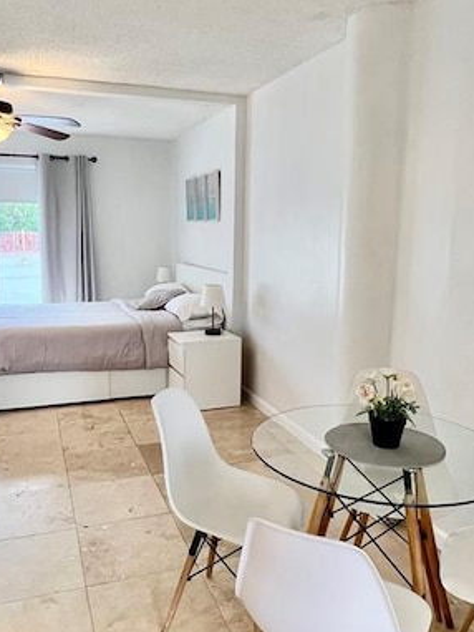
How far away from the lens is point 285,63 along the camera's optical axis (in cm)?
366

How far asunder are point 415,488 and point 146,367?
10.5 ft

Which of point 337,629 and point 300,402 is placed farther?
point 300,402

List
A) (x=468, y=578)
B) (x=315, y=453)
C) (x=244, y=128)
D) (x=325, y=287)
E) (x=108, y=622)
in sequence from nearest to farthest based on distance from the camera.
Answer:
(x=468, y=578) < (x=108, y=622) < (x=315, y=453) < (x=325, y=287) < (x=244, y=128)

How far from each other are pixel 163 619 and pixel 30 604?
0.54 metres

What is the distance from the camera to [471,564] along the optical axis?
1693mm

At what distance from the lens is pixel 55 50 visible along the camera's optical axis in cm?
341

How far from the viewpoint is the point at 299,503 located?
2.01m

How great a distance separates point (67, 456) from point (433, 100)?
297cm

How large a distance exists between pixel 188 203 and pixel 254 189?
5.68 feet

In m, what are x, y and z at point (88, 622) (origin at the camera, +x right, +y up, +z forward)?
(-0.57, -1.17, 2.09)

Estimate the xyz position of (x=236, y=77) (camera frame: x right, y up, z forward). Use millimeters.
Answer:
(-10, 1754, 3994)

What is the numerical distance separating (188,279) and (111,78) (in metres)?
2.48

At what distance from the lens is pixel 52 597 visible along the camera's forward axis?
2.22 m

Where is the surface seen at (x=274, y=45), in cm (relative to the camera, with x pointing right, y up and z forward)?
(22, 164, 330)

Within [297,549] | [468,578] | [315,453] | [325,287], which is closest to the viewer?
[297,549]

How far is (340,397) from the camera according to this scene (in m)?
2.98

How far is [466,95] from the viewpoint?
7.85 ft

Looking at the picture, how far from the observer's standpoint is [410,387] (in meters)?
2.08

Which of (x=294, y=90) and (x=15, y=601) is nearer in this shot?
(x=15, y=601)

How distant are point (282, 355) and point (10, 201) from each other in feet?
13.9

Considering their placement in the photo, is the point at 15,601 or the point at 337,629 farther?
the point at 15,601

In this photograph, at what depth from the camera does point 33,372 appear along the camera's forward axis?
4.34m
